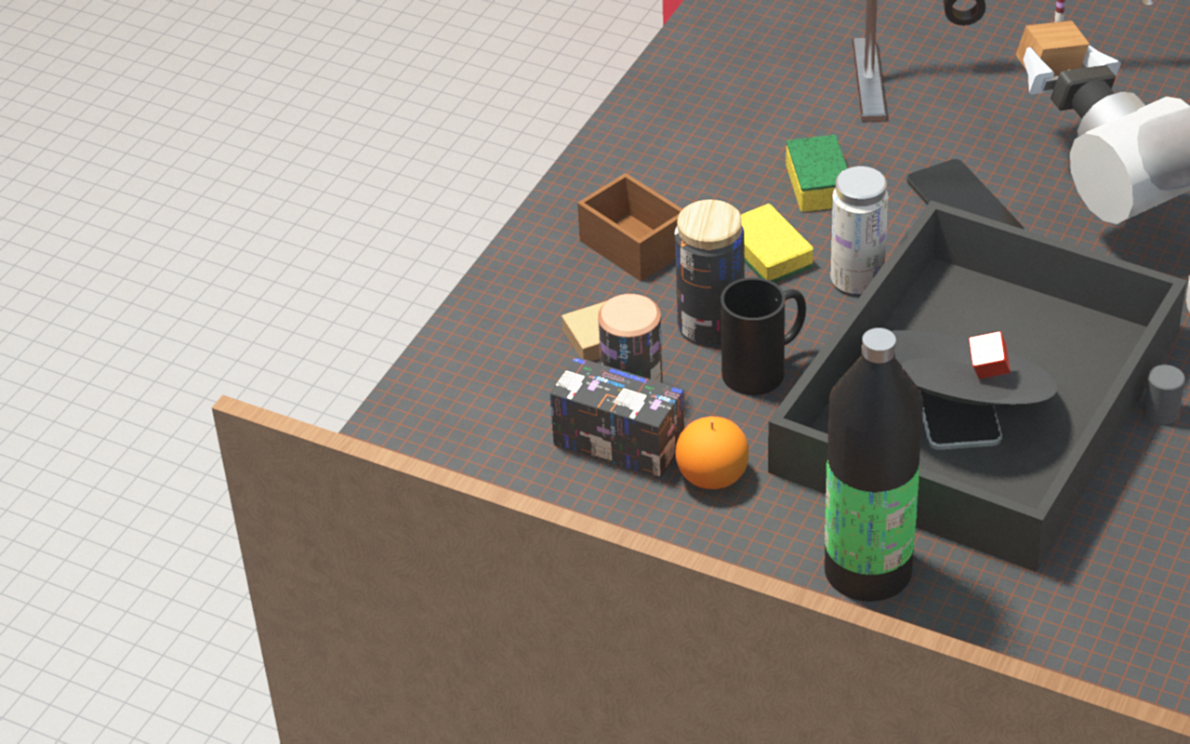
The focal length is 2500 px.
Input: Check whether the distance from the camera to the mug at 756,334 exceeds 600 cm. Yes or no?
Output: no
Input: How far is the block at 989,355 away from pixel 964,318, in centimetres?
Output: 15
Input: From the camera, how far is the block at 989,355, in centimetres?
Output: 262
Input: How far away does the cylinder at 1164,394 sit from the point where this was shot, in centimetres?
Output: 260
